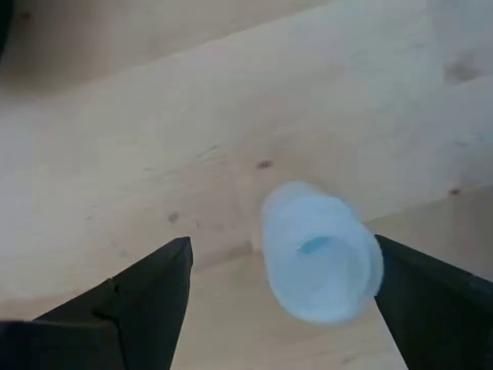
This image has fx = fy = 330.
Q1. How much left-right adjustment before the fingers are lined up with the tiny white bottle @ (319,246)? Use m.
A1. 0.011 m to the right.

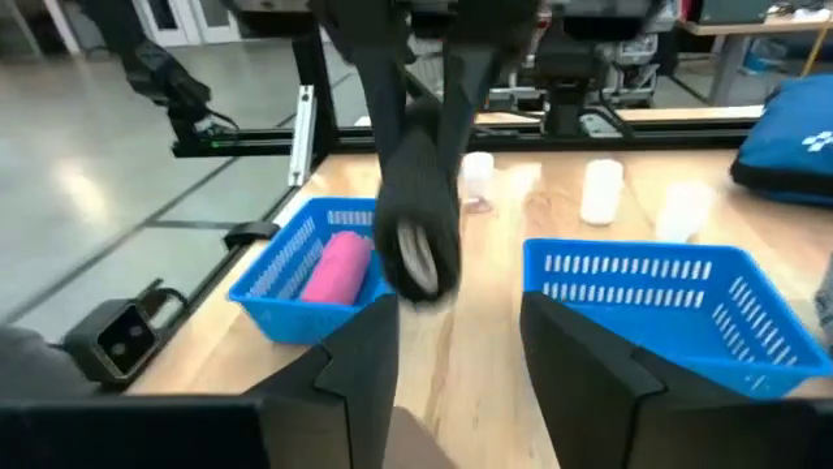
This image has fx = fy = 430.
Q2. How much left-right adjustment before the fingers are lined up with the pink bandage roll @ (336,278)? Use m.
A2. 0.076 m to the left.

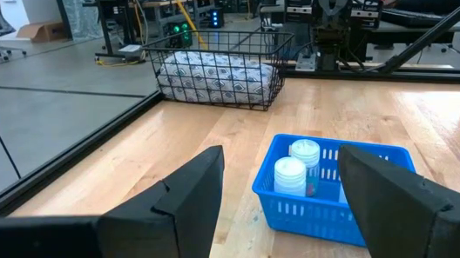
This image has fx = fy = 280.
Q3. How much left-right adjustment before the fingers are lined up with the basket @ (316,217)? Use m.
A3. 0.045 m to the right.

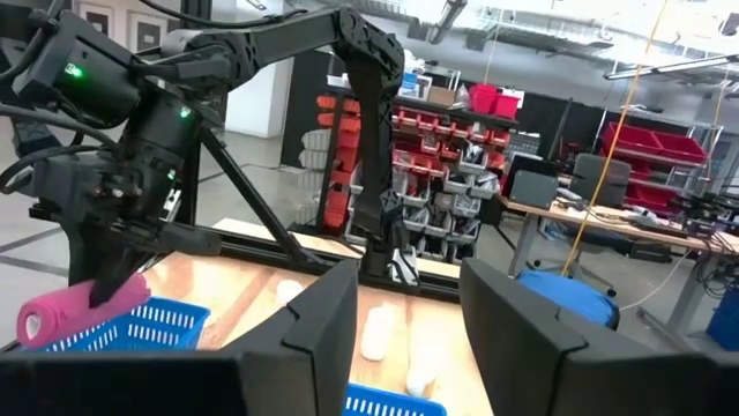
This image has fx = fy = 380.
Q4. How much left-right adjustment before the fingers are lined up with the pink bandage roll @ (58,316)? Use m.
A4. 0.268 m to the left.

